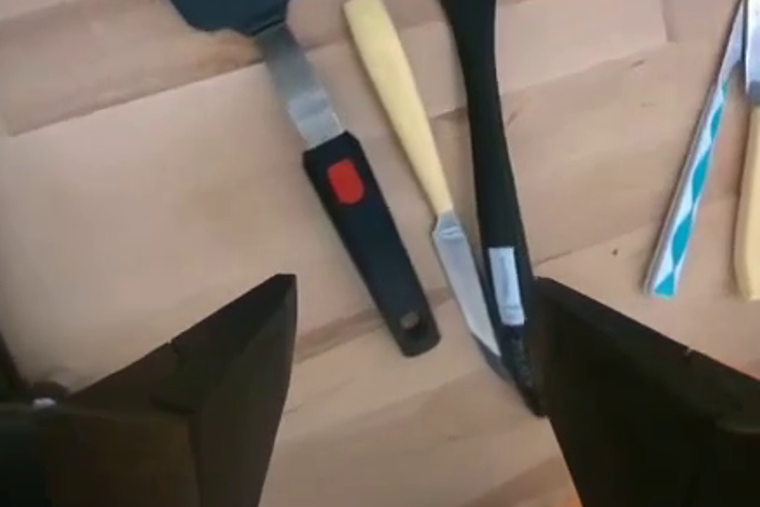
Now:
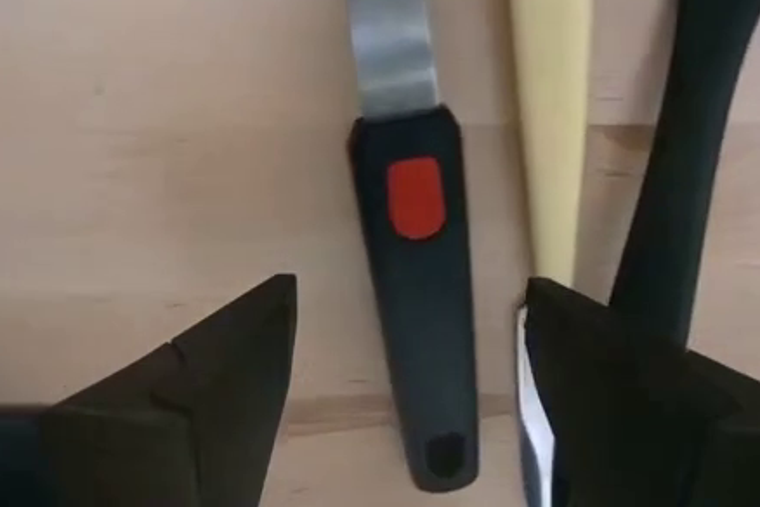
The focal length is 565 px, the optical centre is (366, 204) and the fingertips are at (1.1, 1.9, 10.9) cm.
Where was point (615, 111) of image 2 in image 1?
[444, 105]
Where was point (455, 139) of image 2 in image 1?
[357, 146]
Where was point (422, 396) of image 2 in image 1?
[390, 296]
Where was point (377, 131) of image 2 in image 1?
[315, 153]
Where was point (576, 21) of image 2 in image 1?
[402, 67]
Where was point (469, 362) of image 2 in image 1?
[411, 272]
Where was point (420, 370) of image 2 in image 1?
[383, 280]
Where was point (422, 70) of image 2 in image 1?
[328, 115]
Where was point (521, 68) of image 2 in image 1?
[382, 99]
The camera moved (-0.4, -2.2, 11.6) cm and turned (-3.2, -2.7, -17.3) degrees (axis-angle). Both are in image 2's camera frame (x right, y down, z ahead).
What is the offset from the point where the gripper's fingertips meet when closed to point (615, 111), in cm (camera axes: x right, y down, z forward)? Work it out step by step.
Match in image 1: (444, 105)
Lens distortion: small
Corrected for the turn = (444, 105) rotated by (3.2, 2.7, 17.3) degrees = (503, 104)
Parallax in x = 503 - 615 = -112 px
Pixels from centre = 503 - 366 = 137 px
Depth = (focal length * move right - pixels from centre * move ahead) / parallax = (565 * (-0.4) - 137 * 11.6) / (-112) = (-226 - 1589.2) / (-112) = -1815.2 / (-112) = 16.2 cm
Right of the camera = (x - centre x) * depth / focal length = (615 - 366) * 16.2 / 565 = 7.1 cm
Down from the camera = (y - centre y) * depth / focal length = (111 - 204) * 16.2 / 565 = -2.7 cm
Offset = (right, down, depth) - fingertips = (7.1, -2.7, 16.2) - (1.1, 1.9, 10.9) = (6.0, -4.6, 5.3) cm
Is that point where the fingertips would close? no
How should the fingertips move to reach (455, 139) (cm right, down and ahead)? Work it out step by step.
Match in image 1: (357, 146)
Lens distortion: small
Corrected for the turn = (357, 146) rotated by (3.2, 2.7, 17.3) degrees = (406, 118)
Parallax in x = 406 - 455 = -49 px
Pixels from centre = 406 - 366 = 40 px
Depth = (focal length * move right - pixels from centre * move ahead) / parallax = (565 * (-0.4) - 40 * 11.6) / (-49) = (-226 - 464) / (-49) = -690 / (-49) = 14.1 cm
Right of the camera = (x - centre x) * depth / focal length = (455 - 366) * 14.1 / 565 = 2.2 cm
Down from the camera = (y - centre y) * depth / focal length = (139 - 204) * 14.1 / 565 = -1.6 cm
Offset = (right, down, depth) - fingertips = (2.2, -1.6, 14.1) - (1.1, 1.9, 10.9) = (1.1, -3.5, 3.2) cm
Is that point where the fingertips would close? no
